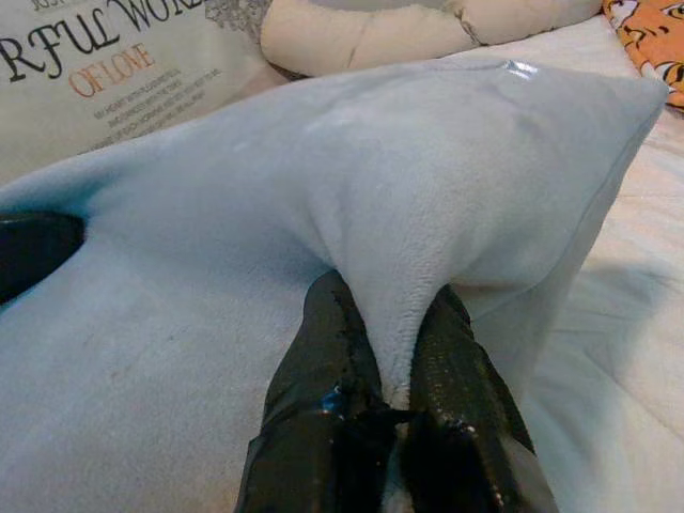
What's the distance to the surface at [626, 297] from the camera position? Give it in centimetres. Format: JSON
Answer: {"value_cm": 30.7}
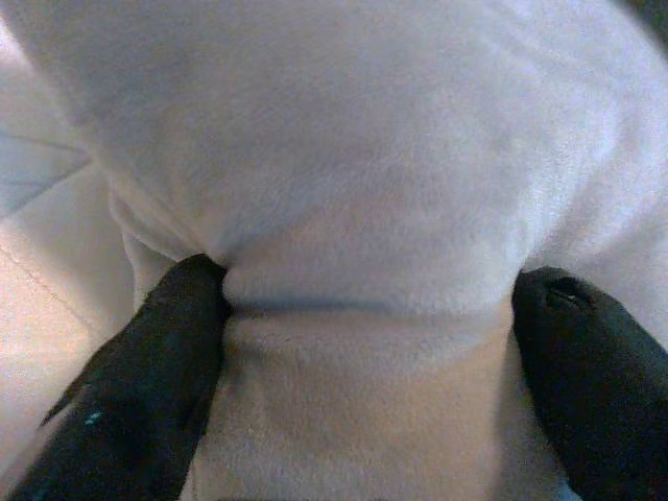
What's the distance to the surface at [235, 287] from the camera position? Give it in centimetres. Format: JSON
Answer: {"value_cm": 7.6}
